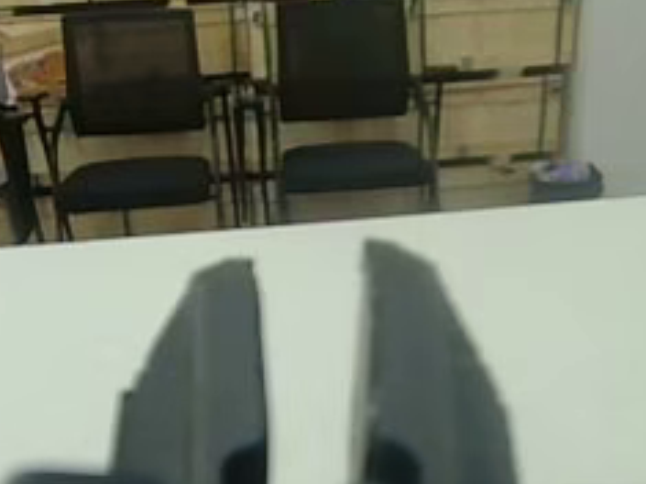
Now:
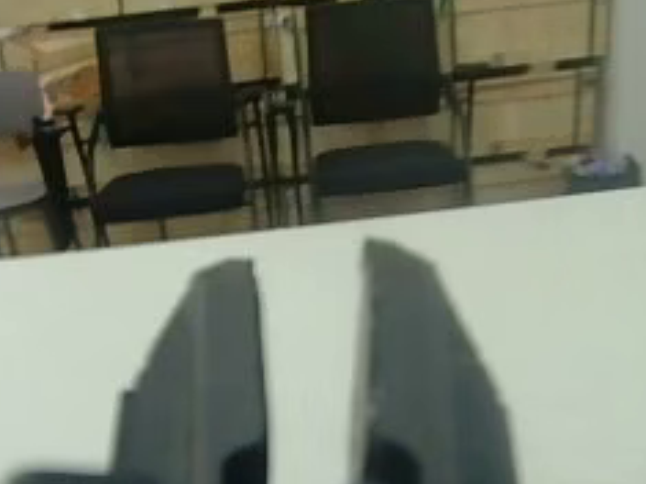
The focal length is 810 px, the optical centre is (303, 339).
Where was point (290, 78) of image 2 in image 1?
[259, 73]
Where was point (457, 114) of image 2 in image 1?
[425, 115]
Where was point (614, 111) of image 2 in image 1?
[578, 119]
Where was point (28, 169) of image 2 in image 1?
out of view
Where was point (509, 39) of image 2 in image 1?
[478, 44]
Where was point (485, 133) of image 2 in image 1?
[452, 136]
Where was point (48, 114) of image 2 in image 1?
[11, 99]
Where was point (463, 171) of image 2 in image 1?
[430, 173]
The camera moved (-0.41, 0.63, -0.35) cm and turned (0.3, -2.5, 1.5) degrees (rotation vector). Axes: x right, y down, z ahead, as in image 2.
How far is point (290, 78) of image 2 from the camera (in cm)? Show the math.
Same point in image 1: (259, 73)
Lens distortion: small
Corrected for the turn = (259, 73) rotated by (-0.3, 2.5, -1.5) degrees = (288, 79)
Shift in x = 288 - 290 = -2 px, too small to triangulate
Depth by eye ≈ 252.8 cm
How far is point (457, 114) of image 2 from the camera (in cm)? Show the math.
Same point in image 1: (425, 115)
Lens distortion: small
Corrected for the turn = (425, 115) rotated by (-0.3, 2.5, -1.5) degrees = (455, 114)
Shift in x = 455 - 457 = -2 px, too small to triangulate
Depth by eye ≈ 263.3 cm
